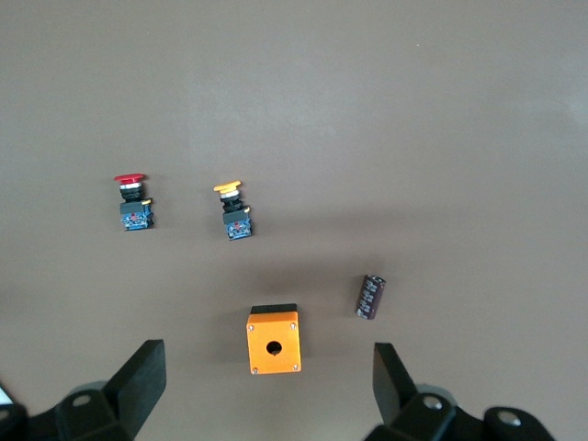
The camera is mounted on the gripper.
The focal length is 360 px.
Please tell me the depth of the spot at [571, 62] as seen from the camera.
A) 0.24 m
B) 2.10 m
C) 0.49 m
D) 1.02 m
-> C
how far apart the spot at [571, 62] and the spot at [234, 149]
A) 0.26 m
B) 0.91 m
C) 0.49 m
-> C
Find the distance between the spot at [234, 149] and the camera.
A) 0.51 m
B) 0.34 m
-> A
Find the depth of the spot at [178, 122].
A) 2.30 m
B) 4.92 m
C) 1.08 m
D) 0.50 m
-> D
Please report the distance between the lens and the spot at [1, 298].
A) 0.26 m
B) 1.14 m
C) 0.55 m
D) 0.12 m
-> C
